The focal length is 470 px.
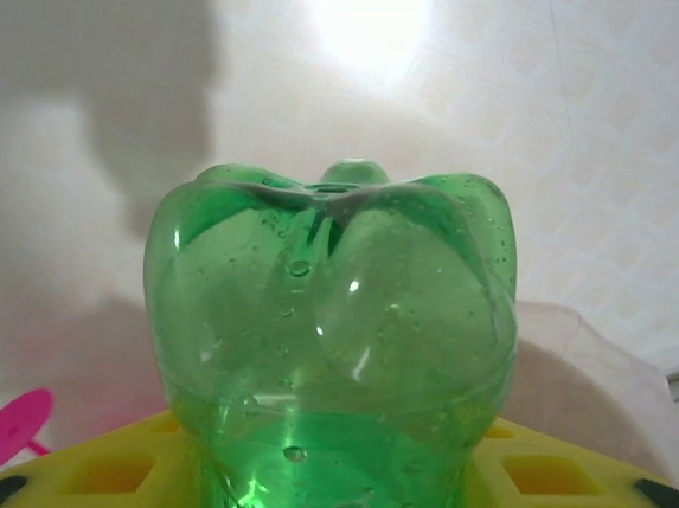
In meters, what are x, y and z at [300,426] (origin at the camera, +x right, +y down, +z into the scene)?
(-0.006, 0.026, 0.070)

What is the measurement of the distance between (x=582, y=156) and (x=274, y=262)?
35.4 cm

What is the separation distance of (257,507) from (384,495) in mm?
20

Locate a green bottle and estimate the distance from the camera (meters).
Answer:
(330, 355), 0.070 meters

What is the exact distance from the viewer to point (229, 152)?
1.055ft

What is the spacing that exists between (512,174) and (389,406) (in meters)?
0.326

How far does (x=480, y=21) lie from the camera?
11.64 inches

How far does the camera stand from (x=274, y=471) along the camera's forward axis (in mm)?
71

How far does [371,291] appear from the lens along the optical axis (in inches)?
2.79

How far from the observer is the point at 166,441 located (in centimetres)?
7.5

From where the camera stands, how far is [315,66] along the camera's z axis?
0.298 meters

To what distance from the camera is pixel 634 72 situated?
0.327 meters

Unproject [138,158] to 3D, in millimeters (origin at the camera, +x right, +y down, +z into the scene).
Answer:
(-138, -66, 314)

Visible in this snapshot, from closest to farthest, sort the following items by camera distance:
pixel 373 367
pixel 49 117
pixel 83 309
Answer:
pixel 373 367, pixel 49 117, pixel 83 309

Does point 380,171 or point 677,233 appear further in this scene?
point 677,233

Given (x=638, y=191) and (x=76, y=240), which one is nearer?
(x=76, y=240)

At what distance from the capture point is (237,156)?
0.324 metres
